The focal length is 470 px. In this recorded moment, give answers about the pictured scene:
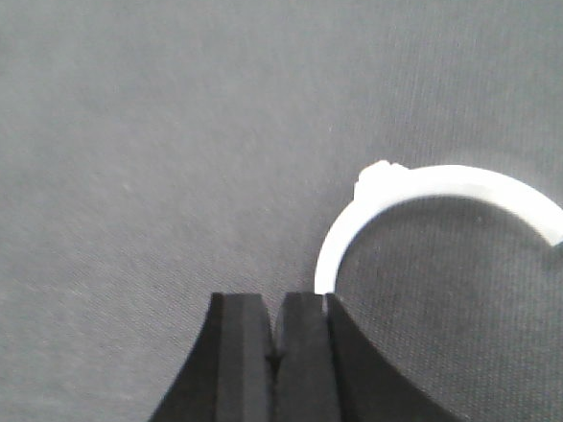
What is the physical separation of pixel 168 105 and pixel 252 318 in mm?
249

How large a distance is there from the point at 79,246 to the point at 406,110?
21.4 centimetres

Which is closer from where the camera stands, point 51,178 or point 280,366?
point 280,366

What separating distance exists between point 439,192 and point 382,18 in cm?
12.7

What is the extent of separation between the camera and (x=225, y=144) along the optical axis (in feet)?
0.975

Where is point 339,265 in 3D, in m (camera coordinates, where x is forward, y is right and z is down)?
(0.251, 0.030, 0.028)

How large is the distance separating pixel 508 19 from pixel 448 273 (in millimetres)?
157

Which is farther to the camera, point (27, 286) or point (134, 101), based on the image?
point (134, 101)

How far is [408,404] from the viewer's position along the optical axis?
0.074 m

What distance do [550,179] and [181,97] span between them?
0.738ft

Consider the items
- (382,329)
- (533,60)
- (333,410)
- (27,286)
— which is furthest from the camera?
(27,286)

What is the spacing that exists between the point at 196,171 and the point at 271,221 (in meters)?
0.062

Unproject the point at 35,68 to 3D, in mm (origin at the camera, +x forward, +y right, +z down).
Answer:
(368, -192, -111)

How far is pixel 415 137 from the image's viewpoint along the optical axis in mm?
266

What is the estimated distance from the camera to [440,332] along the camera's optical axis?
226 mm

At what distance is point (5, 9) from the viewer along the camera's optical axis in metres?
0.409

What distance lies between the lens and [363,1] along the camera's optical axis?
31.2 cm

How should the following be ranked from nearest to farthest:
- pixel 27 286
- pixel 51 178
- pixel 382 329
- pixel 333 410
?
pixel 333 410
pixel 382 329
pixel 27 286
pixel 51 178

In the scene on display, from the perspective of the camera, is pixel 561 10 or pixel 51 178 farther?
pixel 51 178

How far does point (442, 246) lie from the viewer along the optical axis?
0.791 ft

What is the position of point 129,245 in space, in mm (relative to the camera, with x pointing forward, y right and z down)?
(287, -92, 21)

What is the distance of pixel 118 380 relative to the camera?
0.257 meters

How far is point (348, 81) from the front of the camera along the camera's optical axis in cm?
29.2
